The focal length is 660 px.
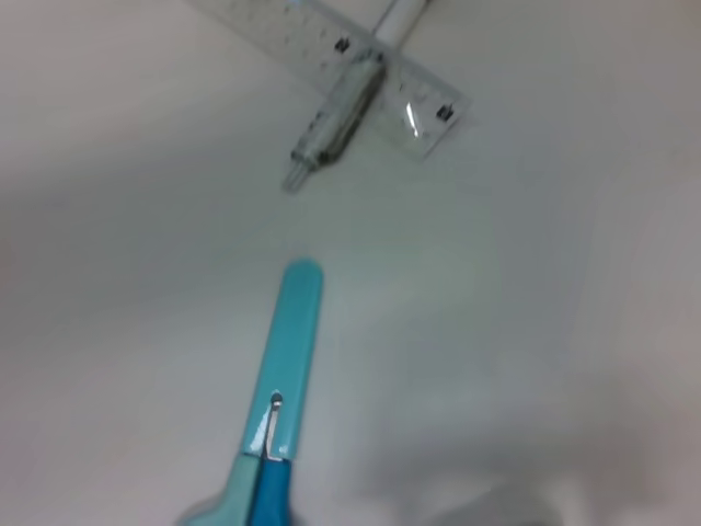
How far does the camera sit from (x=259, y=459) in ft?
0.712

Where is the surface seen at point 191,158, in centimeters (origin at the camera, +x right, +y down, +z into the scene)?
(-6.4, -4.1, 25.4)

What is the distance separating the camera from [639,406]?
0.216m

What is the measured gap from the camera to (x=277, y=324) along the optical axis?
0.228 m

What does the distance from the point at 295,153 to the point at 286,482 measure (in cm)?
11.5

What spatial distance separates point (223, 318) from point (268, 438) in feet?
0.151

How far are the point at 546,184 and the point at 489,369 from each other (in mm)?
70

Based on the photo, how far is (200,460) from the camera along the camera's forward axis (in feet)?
0.733

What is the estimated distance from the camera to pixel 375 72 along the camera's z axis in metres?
0.248

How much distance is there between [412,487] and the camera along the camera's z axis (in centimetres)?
21.5

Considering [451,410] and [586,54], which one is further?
[586,54]

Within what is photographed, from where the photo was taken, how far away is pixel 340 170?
248 millimetres

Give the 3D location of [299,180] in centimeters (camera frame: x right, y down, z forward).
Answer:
(-2.2, -3.1, 24.5)

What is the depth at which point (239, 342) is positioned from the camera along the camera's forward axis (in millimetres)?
233

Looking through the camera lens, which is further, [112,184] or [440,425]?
[112,184]

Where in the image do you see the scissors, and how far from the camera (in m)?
[283,374], 0.222 m

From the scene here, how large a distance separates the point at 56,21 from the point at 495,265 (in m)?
0.205
